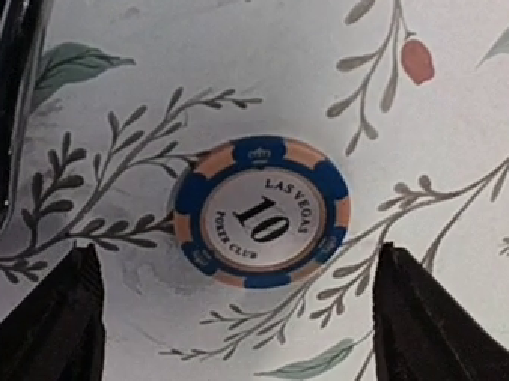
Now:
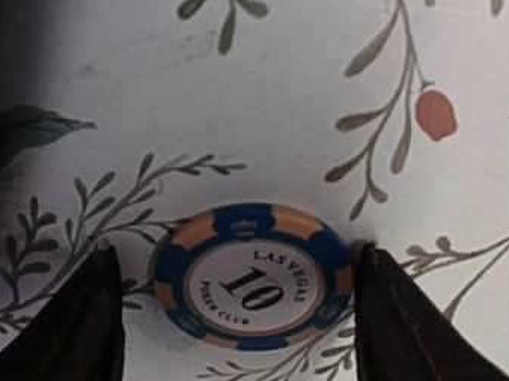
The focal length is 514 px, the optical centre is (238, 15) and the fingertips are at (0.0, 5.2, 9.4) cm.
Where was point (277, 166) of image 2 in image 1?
[288, 101]
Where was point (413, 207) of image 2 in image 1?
[399, 144]
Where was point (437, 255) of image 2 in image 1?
[419, 194]
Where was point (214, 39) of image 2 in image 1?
out of view
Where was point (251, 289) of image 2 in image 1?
[261, 219]
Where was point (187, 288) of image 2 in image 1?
[204, 219]
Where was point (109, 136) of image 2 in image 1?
[145, 71]
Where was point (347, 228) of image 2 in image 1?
[343, 162]
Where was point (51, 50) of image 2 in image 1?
out of view
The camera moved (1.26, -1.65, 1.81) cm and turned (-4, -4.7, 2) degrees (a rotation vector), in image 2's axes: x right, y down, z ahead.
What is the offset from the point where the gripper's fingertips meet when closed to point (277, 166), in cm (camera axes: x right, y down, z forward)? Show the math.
Same point in image 1: (288, 101)
Lens distortion: small
With the camera's turn undone = (288, 101) rotated by (4, 4.7, -2) degrees = (333, 63)
Shift in y = 63 − 166 = -103 px
Pixels from centre = 63 − 15 = 48 px
Depth = (focal length × move down − pixels from centre × move ahead) ÷ shift = (514 × (-1.65) − 48 × 1.81) ÷ (-103) = (-848.1 − 86.88) ÷ (-103) = -934.98 ÷ (-103) = 9.1 cm
Right of the camera = (x − centre x) × depth ÷ focal length = (277 − 238) × 9.1 ÷ 514 = 0.7 cm
Down from the camera = (y − centre y) × depth ÷ focal length = (166 − 15) × 9.1 ÷ 514 = 2.7 cm
Offset = (right, down, depth) − fingertips = (0.7, 2.7, 9.1) − (0.0, 5.2, 9.4) = (0.7, -2.5, -0.3) cm
Would closing now pinch that exact spot? no
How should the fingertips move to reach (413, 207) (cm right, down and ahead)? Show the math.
Same point in image 1: (399, 144)
Lens distortion: too large to triangulate
Depth ≈ 9.0 cm
Right of the camera ≈ 3.4 cm
Down from the camera ≈ 3.7 cm
Offset = (right, down, depth) − fingertips = (3.4, 3.7, 9.0) − (0.0, 5.2, 9.4) = (3.4, -1.5, -0.4) cm
Would closing now pinch that exact spot? maybe
